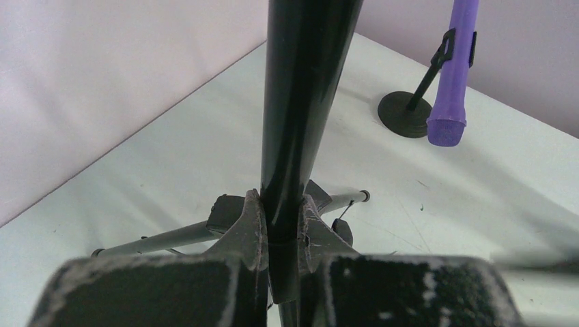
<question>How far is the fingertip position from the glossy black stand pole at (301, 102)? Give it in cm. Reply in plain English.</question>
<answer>The glossy black stand pole at (301, 102) lies roughly 8.7 centimetres from the fingertips.</answer>
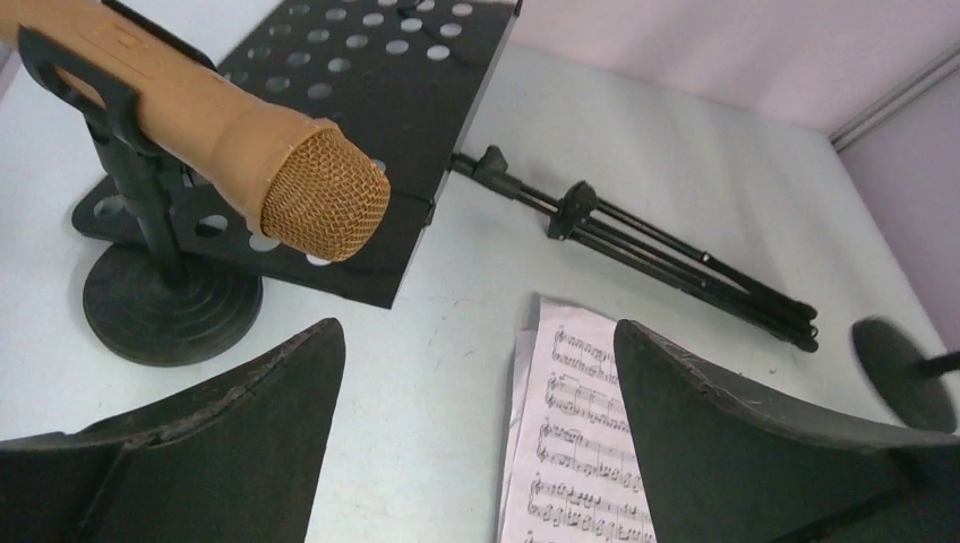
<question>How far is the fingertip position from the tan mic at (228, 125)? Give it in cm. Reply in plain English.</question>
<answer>The tan mic at (228, 125) lies roughly 11.0 centimetres from the fingertips.</answer>
